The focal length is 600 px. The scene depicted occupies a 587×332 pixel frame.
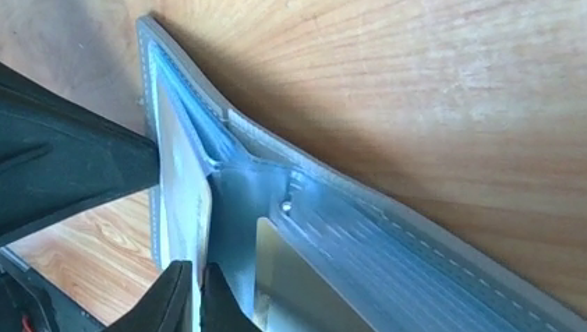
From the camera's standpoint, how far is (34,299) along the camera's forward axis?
1.536ft

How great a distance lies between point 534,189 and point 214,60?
88 millimetres

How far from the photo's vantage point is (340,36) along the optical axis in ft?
0.39

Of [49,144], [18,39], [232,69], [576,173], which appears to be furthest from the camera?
[18,39]

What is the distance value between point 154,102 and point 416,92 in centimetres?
9.9

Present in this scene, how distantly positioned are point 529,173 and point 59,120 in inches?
5.40

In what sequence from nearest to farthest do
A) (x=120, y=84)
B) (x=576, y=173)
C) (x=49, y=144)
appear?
(x=576, y=173), (x=49, y=144), (x=120, y=84)

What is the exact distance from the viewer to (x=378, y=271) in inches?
4.79

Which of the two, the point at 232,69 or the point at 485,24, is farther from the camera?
the point at 232,69

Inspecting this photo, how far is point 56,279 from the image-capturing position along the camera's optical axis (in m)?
0.42

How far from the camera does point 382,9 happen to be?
111mm

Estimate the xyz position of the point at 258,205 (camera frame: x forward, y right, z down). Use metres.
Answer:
(0.137, -0.008, 0.009)

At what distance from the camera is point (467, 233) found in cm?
11.3

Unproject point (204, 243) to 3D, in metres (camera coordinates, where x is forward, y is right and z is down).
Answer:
(0.142, -0.022, 0.019)

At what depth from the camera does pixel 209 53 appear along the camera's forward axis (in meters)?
0.16

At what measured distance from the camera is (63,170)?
18.7cm

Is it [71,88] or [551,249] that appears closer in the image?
[551,249]

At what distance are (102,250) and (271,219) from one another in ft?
0.62

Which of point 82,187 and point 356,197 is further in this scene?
point 82,187

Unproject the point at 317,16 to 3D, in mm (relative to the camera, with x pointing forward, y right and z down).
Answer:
(123, 4, -30)

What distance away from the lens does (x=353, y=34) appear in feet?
0.39

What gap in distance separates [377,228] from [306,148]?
27 mm

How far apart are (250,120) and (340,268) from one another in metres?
0.04
